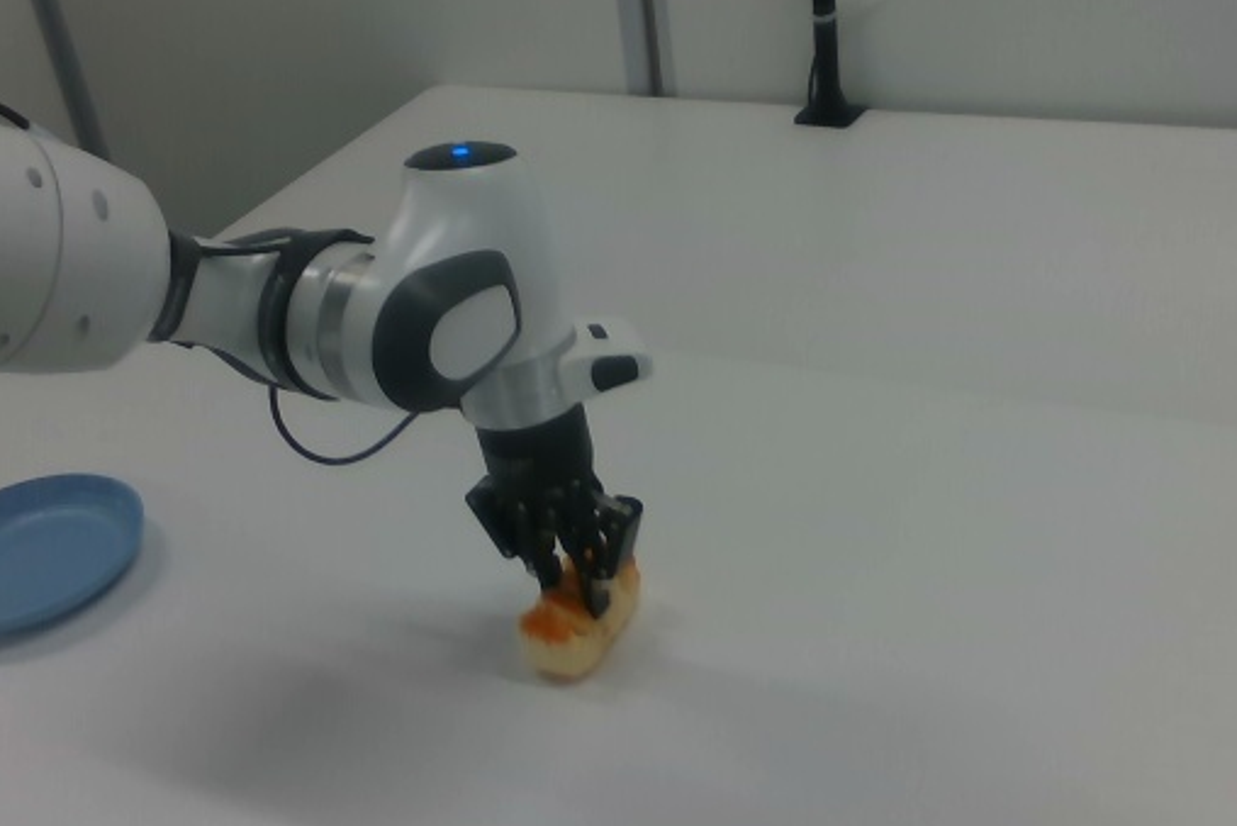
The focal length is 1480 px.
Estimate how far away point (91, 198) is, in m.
0.651
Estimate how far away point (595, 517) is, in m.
1.035
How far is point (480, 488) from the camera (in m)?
1.053
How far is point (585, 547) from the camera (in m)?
1.024
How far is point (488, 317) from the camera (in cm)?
86.1
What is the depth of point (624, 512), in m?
0.992
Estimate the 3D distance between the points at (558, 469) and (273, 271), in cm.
22.7
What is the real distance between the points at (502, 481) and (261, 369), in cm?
18.0
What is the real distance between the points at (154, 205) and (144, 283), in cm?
4.1
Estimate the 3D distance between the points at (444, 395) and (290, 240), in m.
0.144
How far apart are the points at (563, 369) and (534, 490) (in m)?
0.091
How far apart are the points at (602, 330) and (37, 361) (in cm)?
40.2
